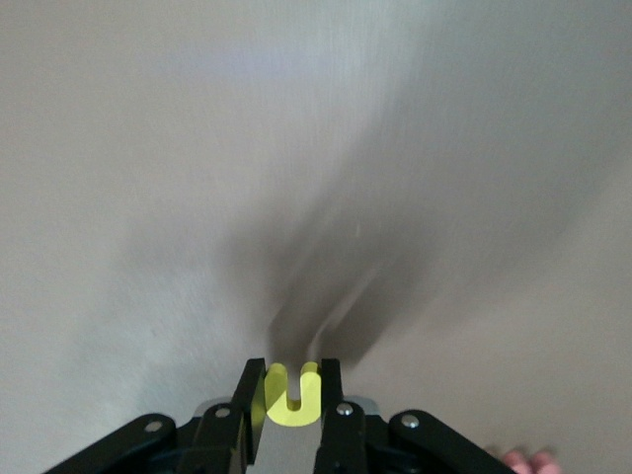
Q1. Am I right that point column 437, row 431 is closer to the camera than point column 197, row 348, or not?
1: Yes
2: No
A1. 1

Q2. For my depth test, please say which of point column 543, row 182 and point column 152, row 436 is the farther object.
1: point column 543, row 182
2: point column 152, row 436
A2. 1

Q3. Point column 409, row 205: more than 13cm from the lens or not?
1: Yes
2: No
A3. 1

Q4. What distance separates point column 455, row 55 from the camera?
1: 30.8cm
2: 7.1cm
3: 64.3cm
4: 14.7cm
A4. 4

Q5. How much is the distance from point column 455, row 55 to point column 437, row 431?
1: 25.9cm
2: 6.8cm
3: 3.5cm
4: 13.3cm
A5. 4

Q6. Is point column 460, row 296 out past 7cm from the camera?
1: Yes
2: No
A6. 1

